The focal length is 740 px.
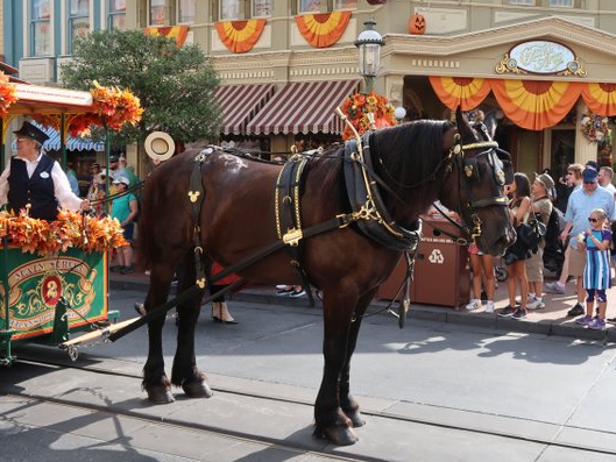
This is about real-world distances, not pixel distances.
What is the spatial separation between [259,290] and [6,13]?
16377mm

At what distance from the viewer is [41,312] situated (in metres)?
6.19

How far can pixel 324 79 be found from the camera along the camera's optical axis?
17.7 m

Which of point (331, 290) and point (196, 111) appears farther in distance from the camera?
point (196, 111)

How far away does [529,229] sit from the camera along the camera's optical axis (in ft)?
30.5

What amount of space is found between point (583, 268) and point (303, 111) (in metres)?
8.83

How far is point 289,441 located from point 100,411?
163cm

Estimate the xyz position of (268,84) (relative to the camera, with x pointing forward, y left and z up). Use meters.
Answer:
(18.51, 0.98, 3.64)

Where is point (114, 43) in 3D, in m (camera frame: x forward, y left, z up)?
(14.46, 3.73, 3.62)

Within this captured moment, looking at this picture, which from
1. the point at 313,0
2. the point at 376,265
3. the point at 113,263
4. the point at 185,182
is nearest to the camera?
the point at 376,265

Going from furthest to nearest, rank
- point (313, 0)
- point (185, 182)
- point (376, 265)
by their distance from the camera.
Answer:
point (313, 0)
point (185, 182)
point (376, 265)

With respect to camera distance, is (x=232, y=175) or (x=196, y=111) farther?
(x=196, y=111)

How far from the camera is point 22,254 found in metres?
6.00

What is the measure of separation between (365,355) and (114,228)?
2851mm

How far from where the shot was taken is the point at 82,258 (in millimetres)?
6433

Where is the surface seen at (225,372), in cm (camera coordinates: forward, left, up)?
(688, 76, -131)

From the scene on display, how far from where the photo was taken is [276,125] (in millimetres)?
16980

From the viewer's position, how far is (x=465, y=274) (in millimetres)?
10023

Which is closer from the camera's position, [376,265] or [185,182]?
[376,265]

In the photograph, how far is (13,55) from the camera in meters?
23.4

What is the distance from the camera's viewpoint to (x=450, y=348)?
8.08m

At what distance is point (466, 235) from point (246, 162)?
1.92 metres

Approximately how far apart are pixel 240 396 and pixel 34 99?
2890 millimetres
